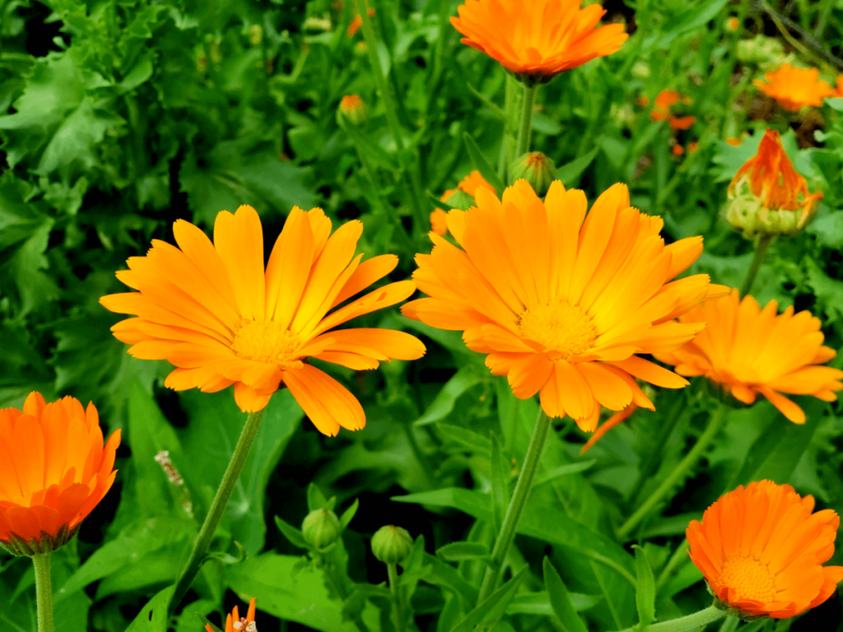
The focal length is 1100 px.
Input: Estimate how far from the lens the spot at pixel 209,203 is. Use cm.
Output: 32.2 cm
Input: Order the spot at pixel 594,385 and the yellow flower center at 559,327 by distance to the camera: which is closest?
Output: the spot at pixel 594,385
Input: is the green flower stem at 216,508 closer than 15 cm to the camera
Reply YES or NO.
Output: NO
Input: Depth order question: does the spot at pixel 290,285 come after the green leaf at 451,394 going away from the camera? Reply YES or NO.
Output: NO
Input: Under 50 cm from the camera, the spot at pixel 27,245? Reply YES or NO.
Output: YES
